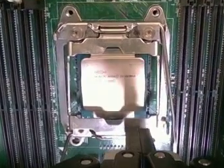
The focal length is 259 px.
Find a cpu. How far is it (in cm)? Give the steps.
Position in the image: (111, 83)
Endpoints: (80, 84), (144, 84)
Apparent span = 144 - 80 = 64 px
True span ≈ 4.3 cm
Distance = focal length * true span / apparent span = 259 * 4.3 / 64 = 17.4 cm
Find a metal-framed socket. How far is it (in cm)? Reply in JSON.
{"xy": [66, 35], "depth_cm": 16.7}
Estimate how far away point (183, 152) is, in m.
0.193
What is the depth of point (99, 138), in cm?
18.7
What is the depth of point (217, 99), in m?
0.180
